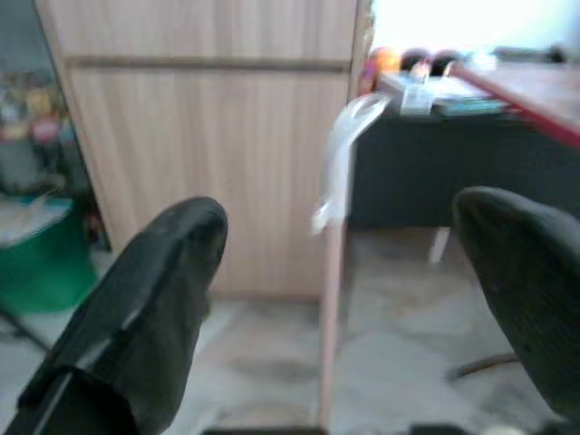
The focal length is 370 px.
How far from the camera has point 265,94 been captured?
2.389 ft

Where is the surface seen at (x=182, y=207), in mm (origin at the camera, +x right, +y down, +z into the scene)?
(-25, -1, 86)

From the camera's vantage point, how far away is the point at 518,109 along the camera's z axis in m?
0.549

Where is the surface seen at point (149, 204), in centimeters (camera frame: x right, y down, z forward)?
(-33.2, -2.3, 87.3)

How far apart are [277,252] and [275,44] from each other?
48.9 cm

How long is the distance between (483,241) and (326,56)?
669mm

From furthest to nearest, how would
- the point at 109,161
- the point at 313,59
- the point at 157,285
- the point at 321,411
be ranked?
the point at 109,161 > the point at 313,59 > the point at 321,411 > the point at 157,285

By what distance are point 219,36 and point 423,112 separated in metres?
0.538

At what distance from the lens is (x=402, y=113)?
923 mm

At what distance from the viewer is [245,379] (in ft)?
2.975

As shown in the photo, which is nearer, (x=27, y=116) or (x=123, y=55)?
(x=123, y=55)

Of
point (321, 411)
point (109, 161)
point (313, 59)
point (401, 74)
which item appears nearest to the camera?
point (321, 411)

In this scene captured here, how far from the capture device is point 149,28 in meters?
0.665

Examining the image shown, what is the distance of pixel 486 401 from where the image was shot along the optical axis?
34.51 inches

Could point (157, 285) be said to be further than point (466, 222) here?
No

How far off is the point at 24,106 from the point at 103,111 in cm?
57.6

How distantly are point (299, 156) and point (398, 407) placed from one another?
62.2 cm

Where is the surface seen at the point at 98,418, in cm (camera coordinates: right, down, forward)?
(-3.2, 3.4, 6.1)

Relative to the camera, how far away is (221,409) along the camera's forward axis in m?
0.846

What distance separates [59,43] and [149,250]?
80.0 cm

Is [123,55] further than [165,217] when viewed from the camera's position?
Yes

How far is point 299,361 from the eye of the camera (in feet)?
3.127

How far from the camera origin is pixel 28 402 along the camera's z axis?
2.17 inches
